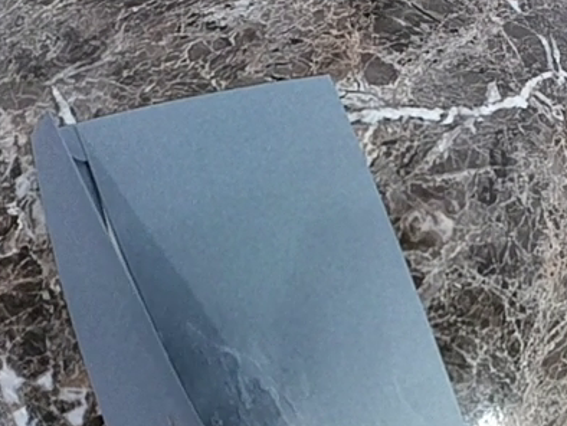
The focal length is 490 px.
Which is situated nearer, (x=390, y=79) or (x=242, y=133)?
(x=242, y=133)

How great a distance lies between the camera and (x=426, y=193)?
0.596 ft

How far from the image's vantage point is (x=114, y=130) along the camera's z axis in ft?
0.512

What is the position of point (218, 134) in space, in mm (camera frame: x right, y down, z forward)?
(-22, -26, 164)

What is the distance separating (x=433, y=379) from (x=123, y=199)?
11.5 centimetres

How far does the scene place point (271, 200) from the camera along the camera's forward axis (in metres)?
0.161

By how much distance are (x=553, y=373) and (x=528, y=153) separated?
0.098 m

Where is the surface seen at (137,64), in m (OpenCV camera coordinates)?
(-0.053, -0.053, 0.168)

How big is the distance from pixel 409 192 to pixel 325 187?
0.036m

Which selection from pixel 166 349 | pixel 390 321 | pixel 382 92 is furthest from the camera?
pixel 382 92

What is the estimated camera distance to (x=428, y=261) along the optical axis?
173 millimetres

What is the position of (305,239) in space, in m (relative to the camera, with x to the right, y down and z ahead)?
(0.007, 0.009, 0.159)

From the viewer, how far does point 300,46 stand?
0.615 feet

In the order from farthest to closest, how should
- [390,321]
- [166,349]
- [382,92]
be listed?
[382,92], [390,321], [166,349]

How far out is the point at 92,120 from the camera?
0.152m

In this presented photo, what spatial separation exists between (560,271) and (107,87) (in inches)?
7.69

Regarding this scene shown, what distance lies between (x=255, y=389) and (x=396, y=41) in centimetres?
15.3

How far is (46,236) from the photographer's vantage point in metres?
0.142

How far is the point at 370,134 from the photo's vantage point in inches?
7.26

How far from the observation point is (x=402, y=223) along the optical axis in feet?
0.575

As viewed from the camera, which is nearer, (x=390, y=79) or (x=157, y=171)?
(x=157, y=171)
